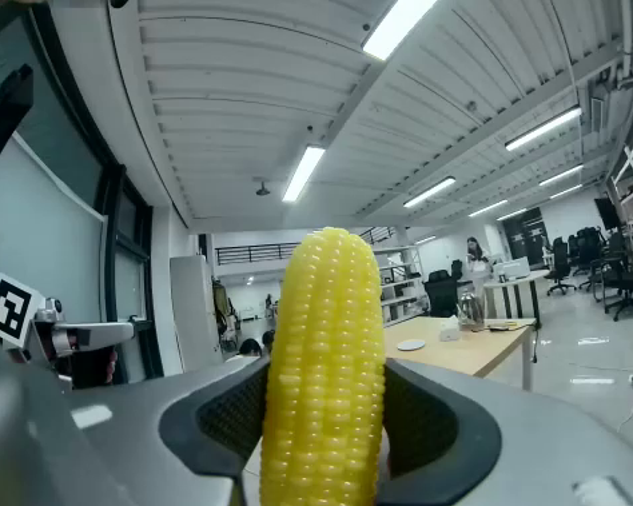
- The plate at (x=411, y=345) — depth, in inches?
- 37.6 in.
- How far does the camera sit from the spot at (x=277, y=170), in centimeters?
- 267.6 cm.
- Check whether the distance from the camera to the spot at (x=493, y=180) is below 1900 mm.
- No.
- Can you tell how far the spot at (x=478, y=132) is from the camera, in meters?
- 2.041 m.
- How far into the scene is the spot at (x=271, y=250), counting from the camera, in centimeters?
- 558.1 cm.
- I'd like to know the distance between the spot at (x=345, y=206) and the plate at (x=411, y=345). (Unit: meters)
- 3.649 m.
